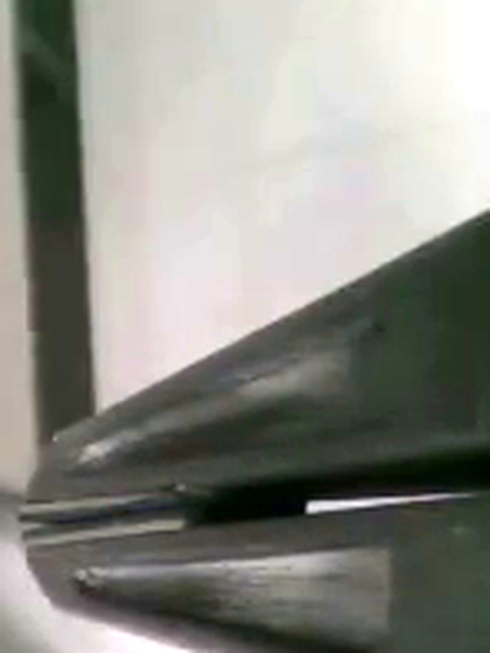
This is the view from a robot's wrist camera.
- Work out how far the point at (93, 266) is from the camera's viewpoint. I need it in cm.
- about 114.9 cm
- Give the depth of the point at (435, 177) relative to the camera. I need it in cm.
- about 112.4 cm
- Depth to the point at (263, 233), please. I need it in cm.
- about 113.3 cm
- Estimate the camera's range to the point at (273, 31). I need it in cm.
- about 120.1 cm
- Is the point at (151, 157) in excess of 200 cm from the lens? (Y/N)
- N
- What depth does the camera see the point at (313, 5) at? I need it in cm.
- about 120.5 cm
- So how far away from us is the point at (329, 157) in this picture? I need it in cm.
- about 114.8 cm
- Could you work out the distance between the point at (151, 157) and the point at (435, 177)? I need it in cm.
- about 28.4 cm
